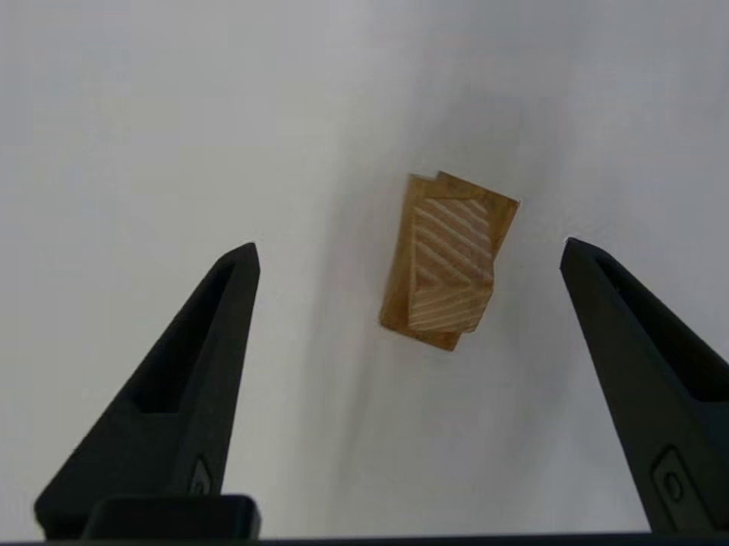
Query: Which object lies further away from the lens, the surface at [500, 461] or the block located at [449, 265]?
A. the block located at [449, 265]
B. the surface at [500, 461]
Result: B.
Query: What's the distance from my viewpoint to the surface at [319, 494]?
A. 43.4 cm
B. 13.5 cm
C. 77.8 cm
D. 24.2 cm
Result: D.
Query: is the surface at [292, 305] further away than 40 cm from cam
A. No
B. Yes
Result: A.
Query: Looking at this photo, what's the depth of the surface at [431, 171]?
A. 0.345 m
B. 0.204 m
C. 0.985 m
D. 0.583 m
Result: B.
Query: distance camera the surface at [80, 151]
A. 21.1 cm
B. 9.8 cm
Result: A.
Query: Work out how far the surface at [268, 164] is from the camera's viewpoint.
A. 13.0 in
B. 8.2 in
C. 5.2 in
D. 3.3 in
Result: B.
